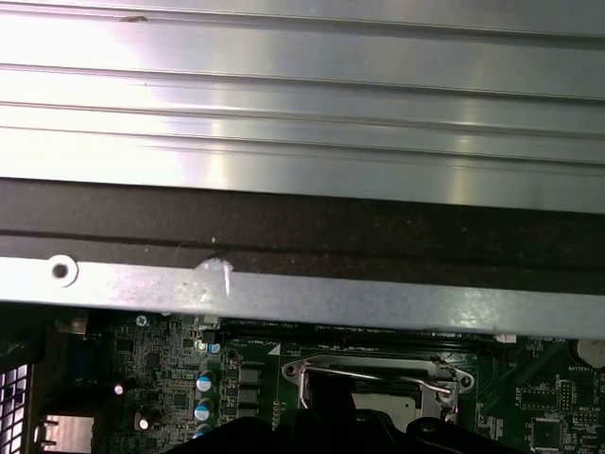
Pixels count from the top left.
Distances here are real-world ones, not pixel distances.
distance from point (478, 361) to point (537, 417):
0.043 meters
measured depth of point (496, 324):
0.055 meters
camera distance point (537, 417) minus point (289, 218):
0.145 meters
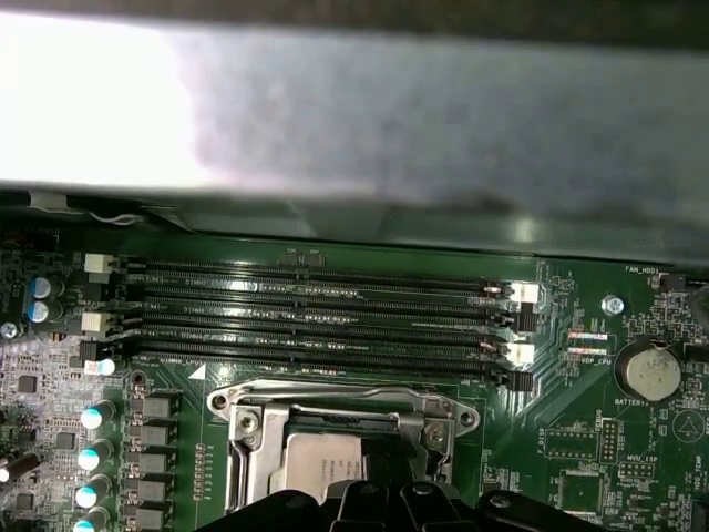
distance from point (392, 423) to point (177, 362):
0.084 meters
measured depth of point (186, 355):
0.166 meters
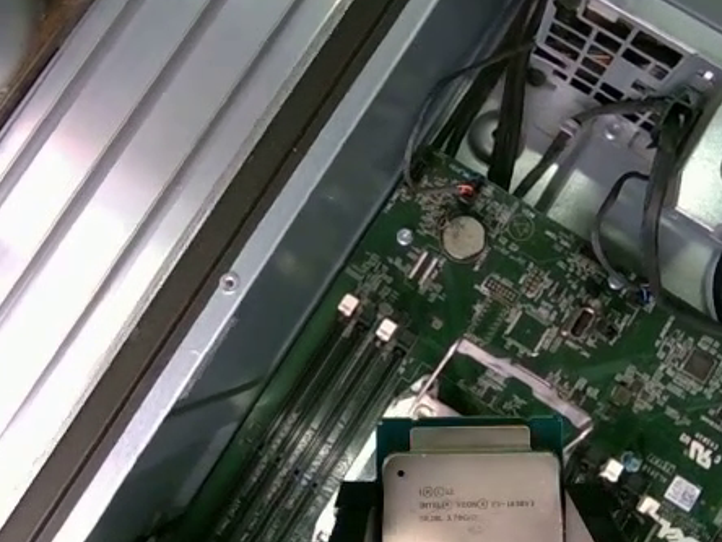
distance from point (15, 336) to point (4, 474):
0.071 meters
measured depth of point (2, 52):
0.342 meters
